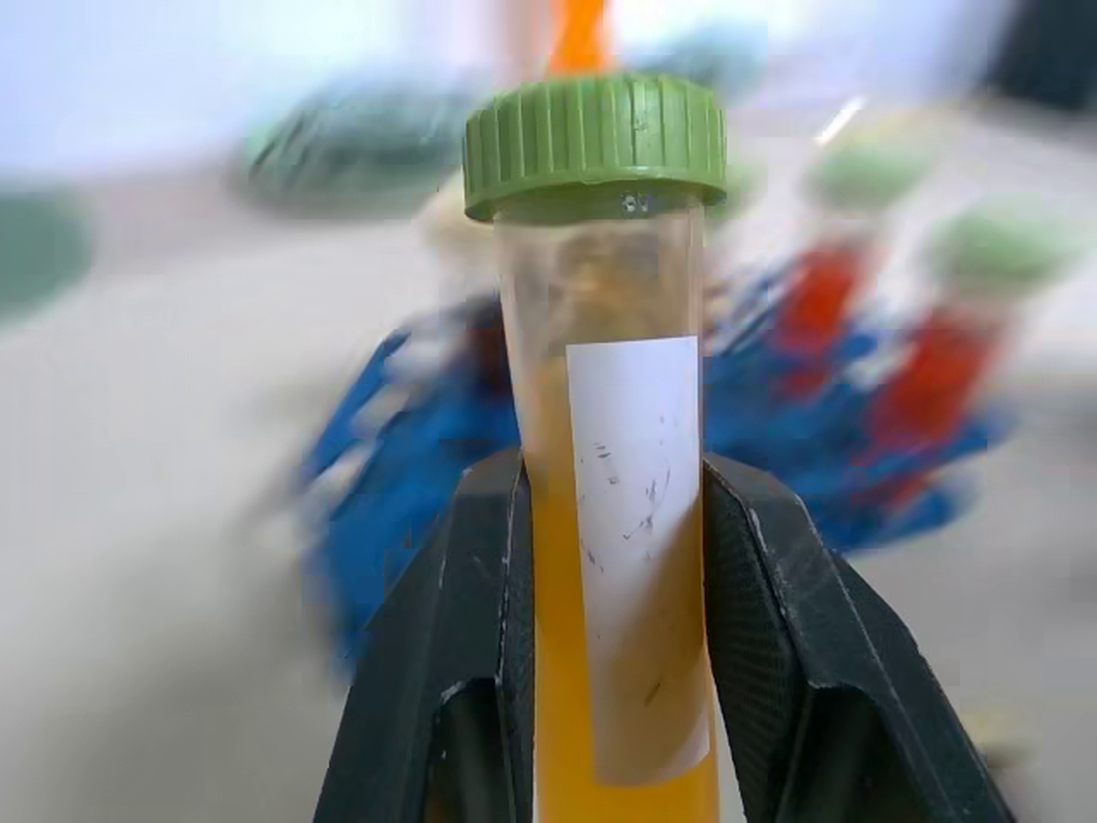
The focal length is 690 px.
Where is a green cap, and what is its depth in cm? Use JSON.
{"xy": [573, 132], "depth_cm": 7.3}
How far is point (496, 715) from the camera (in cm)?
5.9
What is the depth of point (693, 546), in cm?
8.6
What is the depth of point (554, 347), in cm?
8.1
